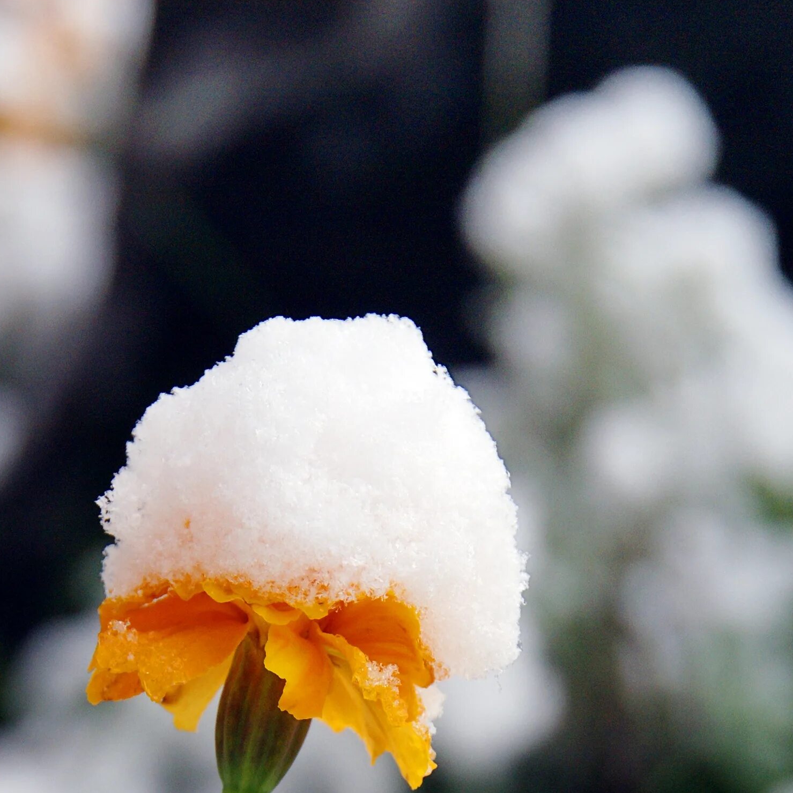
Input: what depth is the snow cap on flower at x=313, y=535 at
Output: 20 centimeters
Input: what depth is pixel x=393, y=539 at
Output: 20 centimeters
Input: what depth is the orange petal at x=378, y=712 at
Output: 21 centimeters
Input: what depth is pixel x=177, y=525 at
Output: 20 centimeters
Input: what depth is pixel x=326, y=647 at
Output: 21 centimeters
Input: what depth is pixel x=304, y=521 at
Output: 20 centimeters
